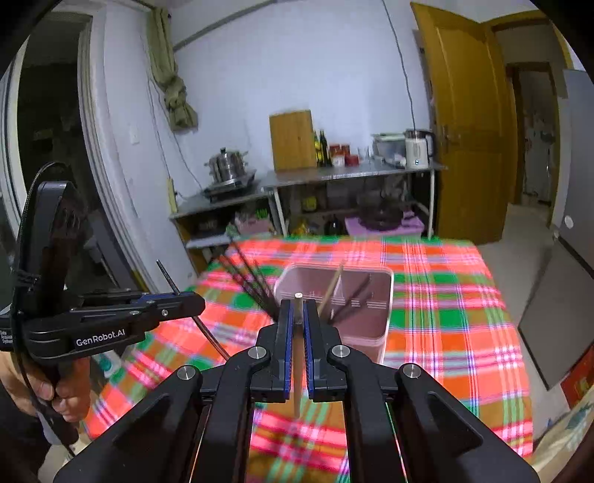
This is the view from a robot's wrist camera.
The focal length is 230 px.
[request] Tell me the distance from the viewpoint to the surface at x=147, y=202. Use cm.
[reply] 117 centimetres
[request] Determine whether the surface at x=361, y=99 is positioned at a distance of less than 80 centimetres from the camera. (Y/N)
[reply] N
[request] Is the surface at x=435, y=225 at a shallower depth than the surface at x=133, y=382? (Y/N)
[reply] N
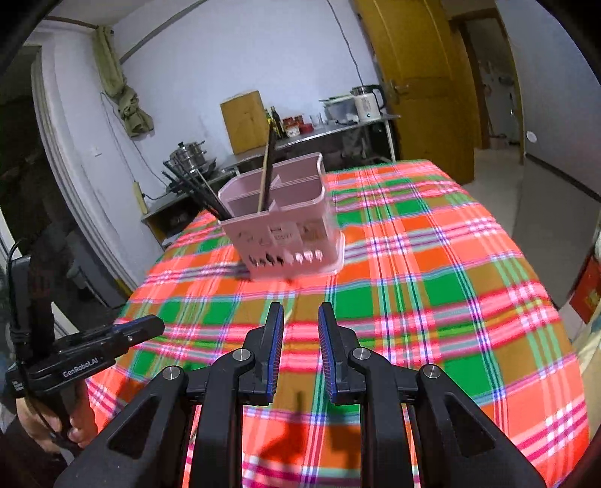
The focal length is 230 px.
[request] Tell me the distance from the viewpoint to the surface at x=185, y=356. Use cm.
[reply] 27 centimetres
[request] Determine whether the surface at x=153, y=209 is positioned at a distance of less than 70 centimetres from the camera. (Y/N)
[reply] N
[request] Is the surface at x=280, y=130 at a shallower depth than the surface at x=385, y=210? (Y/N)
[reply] N
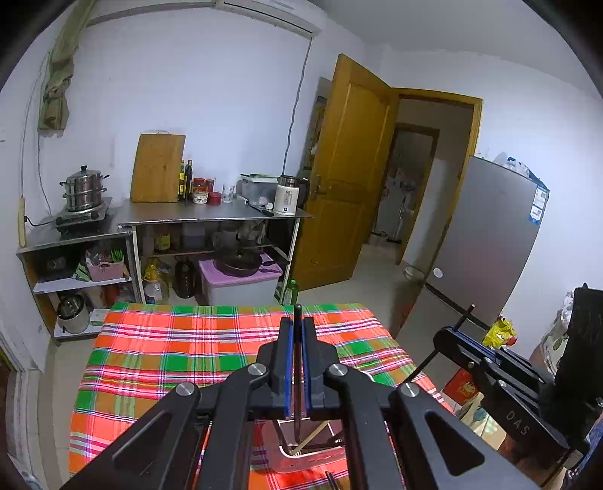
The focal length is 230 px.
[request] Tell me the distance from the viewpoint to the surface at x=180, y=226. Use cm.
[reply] 136 centimetres
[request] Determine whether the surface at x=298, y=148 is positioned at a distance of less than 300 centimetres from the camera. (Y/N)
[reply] Y
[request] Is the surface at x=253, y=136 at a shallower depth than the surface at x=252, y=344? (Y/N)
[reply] N
